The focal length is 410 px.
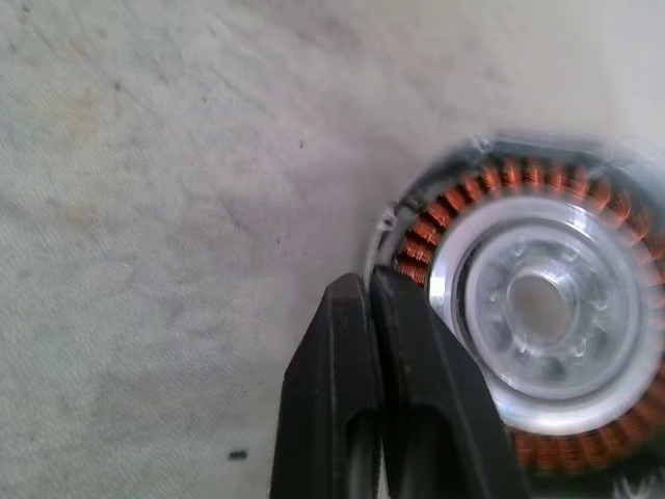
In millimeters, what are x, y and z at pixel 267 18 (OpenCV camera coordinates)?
(-22, -85, 150)

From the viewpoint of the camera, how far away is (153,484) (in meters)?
0.09

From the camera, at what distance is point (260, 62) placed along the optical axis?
0.14 meters

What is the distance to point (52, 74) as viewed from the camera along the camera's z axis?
0.11m

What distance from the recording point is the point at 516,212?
10.9cm

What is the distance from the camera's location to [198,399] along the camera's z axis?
0.329 feet

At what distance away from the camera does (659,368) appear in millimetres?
100

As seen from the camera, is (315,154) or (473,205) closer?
(473,205)

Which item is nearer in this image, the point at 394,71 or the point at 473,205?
the point at 473,205

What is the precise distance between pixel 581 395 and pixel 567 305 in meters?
0.02

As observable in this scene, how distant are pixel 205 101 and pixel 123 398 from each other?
3.54 inches

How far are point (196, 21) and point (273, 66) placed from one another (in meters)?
0.03

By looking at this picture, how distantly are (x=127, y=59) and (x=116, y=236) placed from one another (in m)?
0.06

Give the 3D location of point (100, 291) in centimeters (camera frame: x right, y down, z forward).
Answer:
(-5.6, 1.1, 10.0)

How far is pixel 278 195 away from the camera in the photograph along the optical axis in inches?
5.05

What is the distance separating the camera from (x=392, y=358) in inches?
2.51

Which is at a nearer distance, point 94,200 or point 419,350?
point 419,350

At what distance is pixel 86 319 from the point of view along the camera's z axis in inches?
3.82

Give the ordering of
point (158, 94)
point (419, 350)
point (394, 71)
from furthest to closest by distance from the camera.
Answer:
point (394, 71) → point (158, 94) → point (419, 350)

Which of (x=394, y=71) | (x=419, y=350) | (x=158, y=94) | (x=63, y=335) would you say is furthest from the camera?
(x=394, y=71)

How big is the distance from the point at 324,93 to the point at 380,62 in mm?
34

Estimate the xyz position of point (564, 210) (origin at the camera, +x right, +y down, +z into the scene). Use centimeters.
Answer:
(6.5, -1.0, 11.0)

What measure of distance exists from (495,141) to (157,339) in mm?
109
